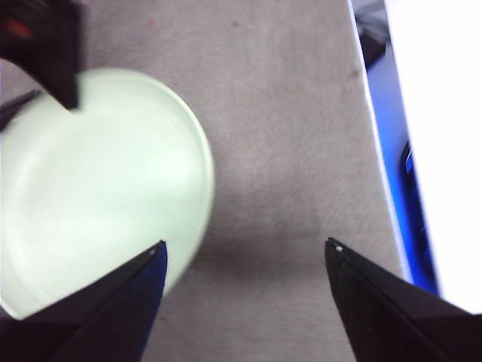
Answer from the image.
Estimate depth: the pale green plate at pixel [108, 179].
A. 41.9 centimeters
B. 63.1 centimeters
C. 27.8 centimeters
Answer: C
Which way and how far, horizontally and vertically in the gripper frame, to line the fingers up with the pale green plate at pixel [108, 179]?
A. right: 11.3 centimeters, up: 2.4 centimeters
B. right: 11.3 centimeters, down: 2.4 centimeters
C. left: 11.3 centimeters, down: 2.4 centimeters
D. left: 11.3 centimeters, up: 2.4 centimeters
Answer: C
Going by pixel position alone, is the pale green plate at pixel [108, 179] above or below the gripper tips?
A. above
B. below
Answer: A
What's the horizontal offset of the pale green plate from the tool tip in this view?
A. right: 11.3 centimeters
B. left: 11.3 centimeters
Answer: B
